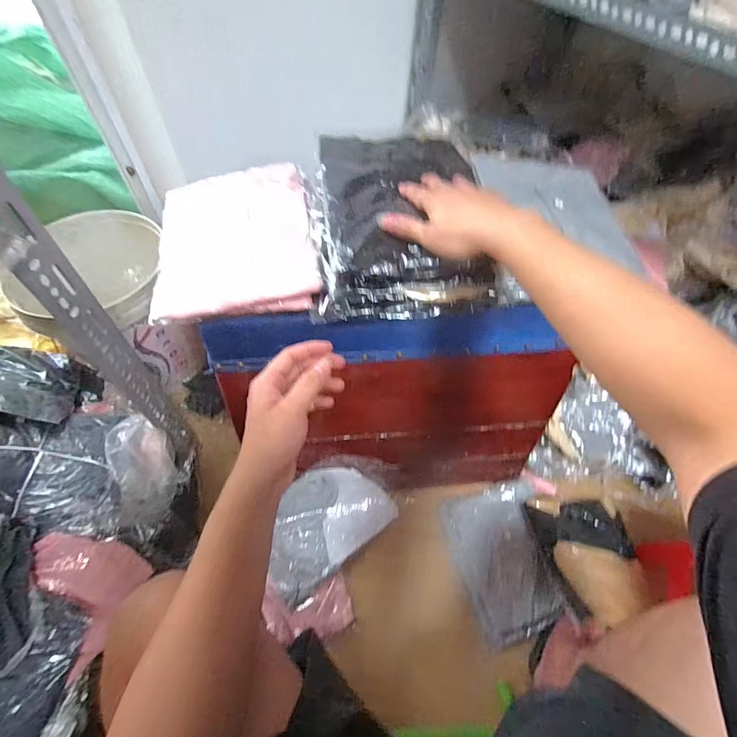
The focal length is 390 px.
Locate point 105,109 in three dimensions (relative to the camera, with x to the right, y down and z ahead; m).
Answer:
(-0.520, -0.512, 0.769)

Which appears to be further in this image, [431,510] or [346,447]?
[431,510]

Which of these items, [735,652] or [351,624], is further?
[351,624]

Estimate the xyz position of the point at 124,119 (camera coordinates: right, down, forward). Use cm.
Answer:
(-49.5, -50.5, 79.0)

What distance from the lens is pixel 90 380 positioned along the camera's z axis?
2.837ft

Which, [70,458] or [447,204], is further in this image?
[70,458]

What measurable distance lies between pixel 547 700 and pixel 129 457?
0.724 m

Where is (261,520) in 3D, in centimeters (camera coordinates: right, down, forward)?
(-8.9, 12.7, 32.5)

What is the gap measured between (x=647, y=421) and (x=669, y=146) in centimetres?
93.3

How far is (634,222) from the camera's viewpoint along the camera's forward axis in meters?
0.878

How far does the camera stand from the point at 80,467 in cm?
64.6

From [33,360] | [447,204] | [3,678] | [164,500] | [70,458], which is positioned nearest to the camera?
[447,204]

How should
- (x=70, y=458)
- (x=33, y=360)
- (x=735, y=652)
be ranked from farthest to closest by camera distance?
(x=33, y=360) > (x=70, y=458) > (x=735, y=652)

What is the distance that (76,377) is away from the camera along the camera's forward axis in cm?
83.2

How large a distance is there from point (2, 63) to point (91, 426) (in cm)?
92.5

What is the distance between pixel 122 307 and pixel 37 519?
1.233 ft

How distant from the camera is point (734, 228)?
718 millimetres

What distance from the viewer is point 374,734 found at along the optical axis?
422mm

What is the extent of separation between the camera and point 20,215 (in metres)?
0.382

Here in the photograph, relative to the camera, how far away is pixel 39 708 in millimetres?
547

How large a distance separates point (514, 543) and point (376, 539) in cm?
29.3

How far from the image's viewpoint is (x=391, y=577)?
79.9cm

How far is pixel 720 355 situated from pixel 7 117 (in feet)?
4.861
